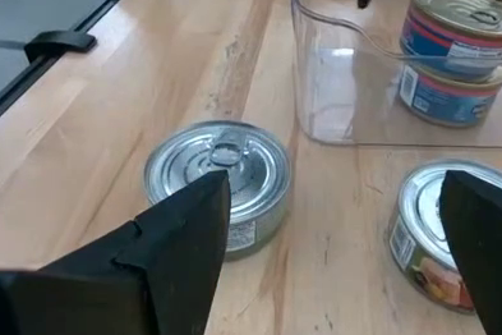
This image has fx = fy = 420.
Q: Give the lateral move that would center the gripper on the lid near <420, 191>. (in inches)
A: About 2.6 inches to the right.
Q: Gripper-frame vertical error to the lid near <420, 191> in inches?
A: Looks like 3.0 inches down.
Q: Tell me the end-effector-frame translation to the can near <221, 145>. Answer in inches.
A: It's 2.2 inches to the left, 2.3 inches down and 5.9 inches forward in the gripper's frame.
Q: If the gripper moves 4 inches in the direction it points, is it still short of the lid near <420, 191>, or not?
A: yes
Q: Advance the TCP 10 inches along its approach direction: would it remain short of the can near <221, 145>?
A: no
